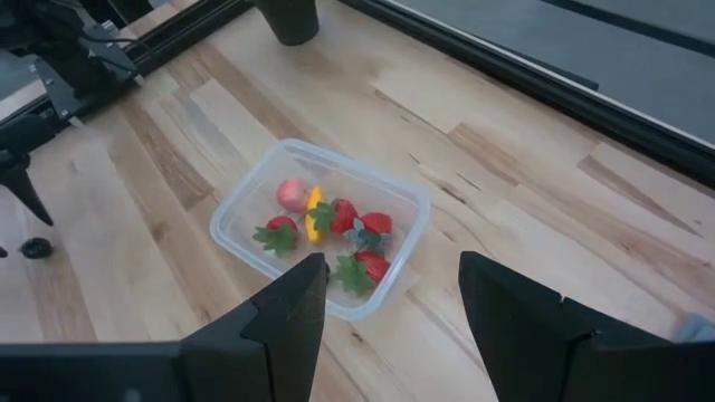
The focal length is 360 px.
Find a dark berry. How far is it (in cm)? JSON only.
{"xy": [36, 249], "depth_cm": 40.4}
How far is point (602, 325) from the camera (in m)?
0.062
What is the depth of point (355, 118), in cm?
42.6
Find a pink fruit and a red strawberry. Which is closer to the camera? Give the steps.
Pink fruit: at (292, 194), depth ≈ 35.0 cm
Red strawberry: at (375, 268), depth ≈ 29.8 cm
Depths: 29.8 < 35.0
Closer to the camera: red strawberry
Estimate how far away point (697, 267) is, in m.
0.275
